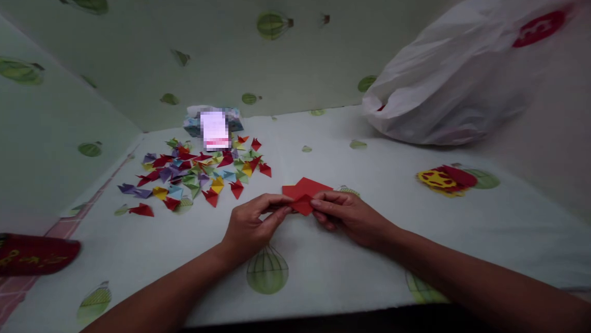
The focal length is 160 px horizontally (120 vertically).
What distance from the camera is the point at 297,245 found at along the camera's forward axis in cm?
26.5

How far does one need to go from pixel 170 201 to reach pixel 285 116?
484 millimetres

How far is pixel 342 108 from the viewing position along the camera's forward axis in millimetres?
611

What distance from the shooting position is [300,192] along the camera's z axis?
0.331 m

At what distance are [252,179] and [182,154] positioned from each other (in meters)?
0.247

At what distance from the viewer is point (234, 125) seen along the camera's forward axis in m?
0.489

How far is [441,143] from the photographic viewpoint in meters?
0.407

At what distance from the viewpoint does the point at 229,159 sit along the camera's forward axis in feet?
1.340

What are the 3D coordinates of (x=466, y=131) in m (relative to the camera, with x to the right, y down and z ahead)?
(0.353, -0.096, 0.384)

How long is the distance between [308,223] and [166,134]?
61.5 centimetres

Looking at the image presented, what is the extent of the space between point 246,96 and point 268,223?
1.664 feet

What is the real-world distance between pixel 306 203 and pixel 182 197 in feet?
0.934

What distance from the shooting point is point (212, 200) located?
0.322 metres

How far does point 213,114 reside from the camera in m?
0.578

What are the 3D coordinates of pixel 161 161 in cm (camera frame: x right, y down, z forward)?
(-37.0, -1.7, 39.9)

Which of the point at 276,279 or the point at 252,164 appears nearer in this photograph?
the point at 276,279

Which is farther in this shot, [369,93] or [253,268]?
[369,93]

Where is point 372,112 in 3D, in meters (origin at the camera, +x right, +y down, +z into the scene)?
(0.166, -0.158, 0.381)

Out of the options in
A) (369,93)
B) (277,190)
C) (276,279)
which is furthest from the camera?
(369,93)

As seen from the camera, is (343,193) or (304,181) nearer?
(343,193)

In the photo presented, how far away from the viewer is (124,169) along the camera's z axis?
40.1 cm

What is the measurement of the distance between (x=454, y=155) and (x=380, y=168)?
0.593ft

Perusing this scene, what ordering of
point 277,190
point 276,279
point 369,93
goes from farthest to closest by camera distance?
1. point 369,93
2. point 277,190
3. point 276,279
